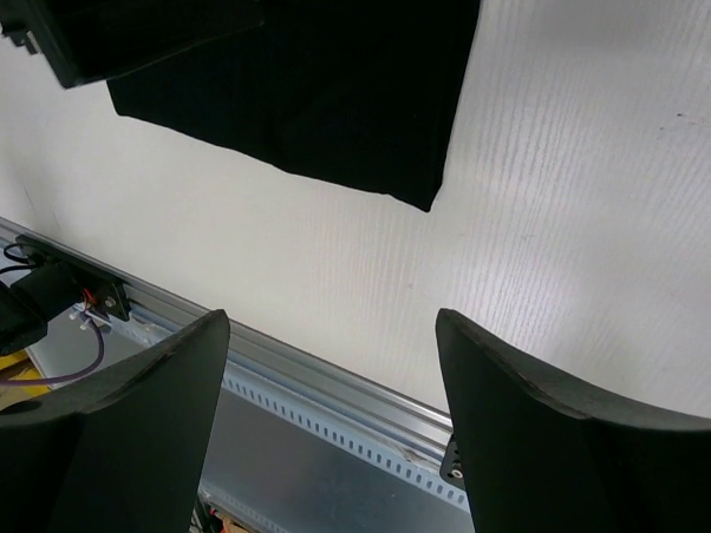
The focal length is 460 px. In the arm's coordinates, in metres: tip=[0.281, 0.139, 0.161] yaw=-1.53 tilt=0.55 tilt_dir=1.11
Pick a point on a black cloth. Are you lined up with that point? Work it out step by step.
Black cloth: at (337, 93)
Spot straight below the gripper: (462, 155)
Gap right in the picture ~ -0.070 m
Gap up in the picture ~ 0.030 m
Picture right, in the arm's axes = (cos(yaw), sin(yaw)) = (cos(-1.53), sin(-1.53)) = (0.041, -0.999)
Picture up, in the arm's axes = (-sin(yaw), cos(yaw)) = (0.999, 0.041)
Move = gap right * picture right + gap up * picture up = -0.070 * (0.041, -0.999) + 0.030 * (0.999, 0.041) = (0.027, 0.071) m
New position = tip + move = (0.281, 0.139) + (0.027, 0.071) = (0.308, 0.210) m
Distance to move = sqrt(0.027**2 + 0.071**2) = 0.076 m
Lined up (within 0.02 m)? 0.076 >= 0.02, so no
